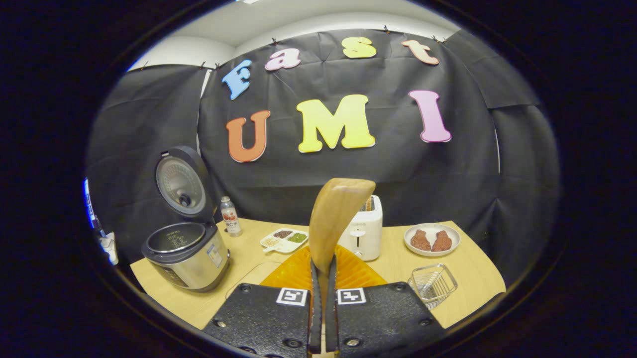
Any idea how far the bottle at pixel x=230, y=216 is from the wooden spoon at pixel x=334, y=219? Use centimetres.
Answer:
Roughly 60 centimeters.
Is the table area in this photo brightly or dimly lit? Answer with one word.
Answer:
Brightly
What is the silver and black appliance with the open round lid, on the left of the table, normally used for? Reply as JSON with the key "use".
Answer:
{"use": "cooking rice"}
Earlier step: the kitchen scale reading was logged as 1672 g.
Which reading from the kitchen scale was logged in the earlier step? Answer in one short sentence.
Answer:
The kitchen scale reading was 1672 g.
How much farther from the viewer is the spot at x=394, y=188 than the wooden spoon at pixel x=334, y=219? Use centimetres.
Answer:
55 centimeters more distance.
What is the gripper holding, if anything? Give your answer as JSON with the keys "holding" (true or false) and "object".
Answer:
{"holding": true, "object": "wooden utensil"}
